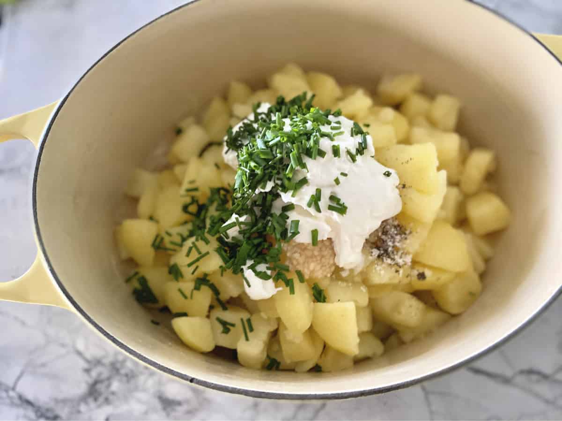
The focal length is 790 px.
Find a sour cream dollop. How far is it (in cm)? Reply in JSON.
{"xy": [342, 184], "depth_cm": 44.7}
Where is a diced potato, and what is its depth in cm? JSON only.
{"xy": [295, 306], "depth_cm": 44.9}
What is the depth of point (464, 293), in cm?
48.7
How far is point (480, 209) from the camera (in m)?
0.511
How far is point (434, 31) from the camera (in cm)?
50.0
